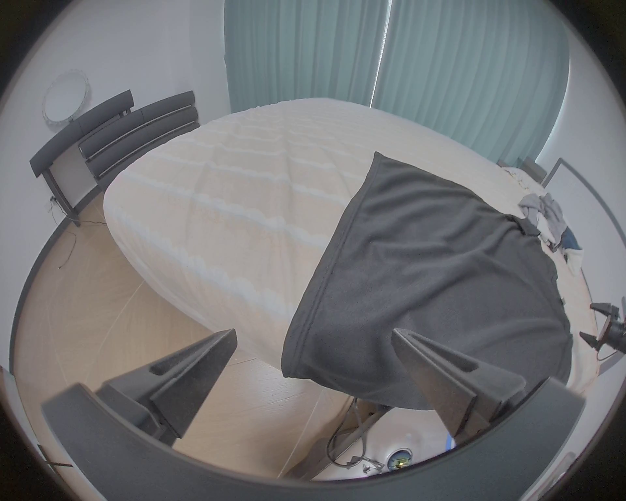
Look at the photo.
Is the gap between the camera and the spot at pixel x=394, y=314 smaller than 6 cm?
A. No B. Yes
A
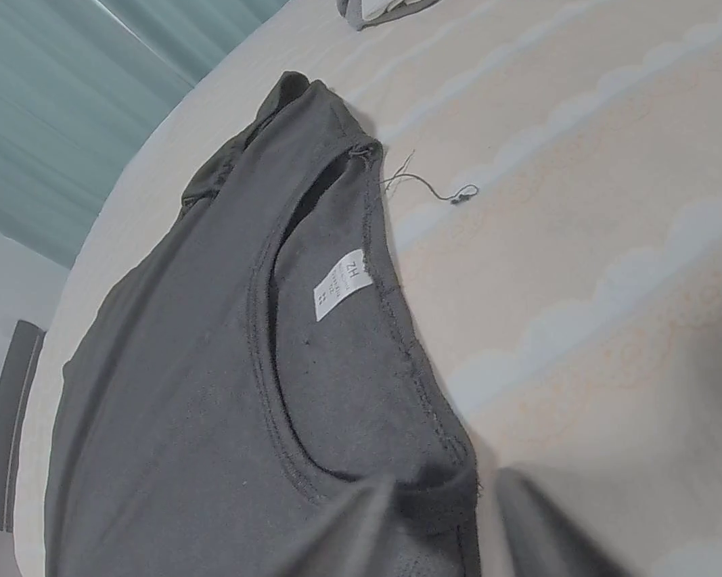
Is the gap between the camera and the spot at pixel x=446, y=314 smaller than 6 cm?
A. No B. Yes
A
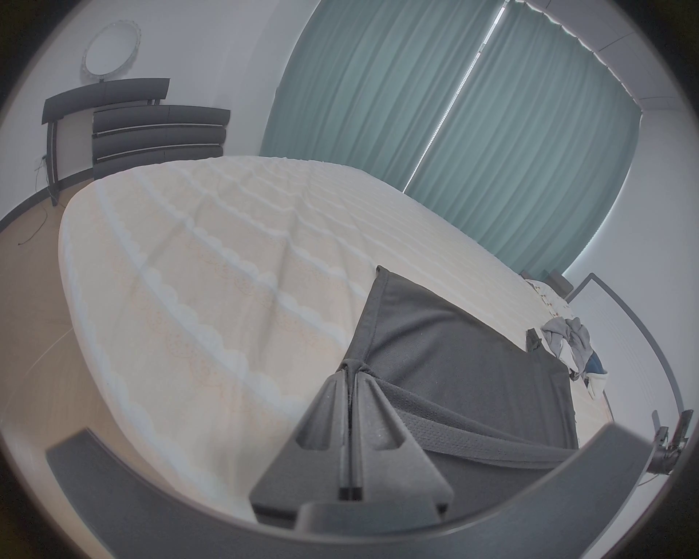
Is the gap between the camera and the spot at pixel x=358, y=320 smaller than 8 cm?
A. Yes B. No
B
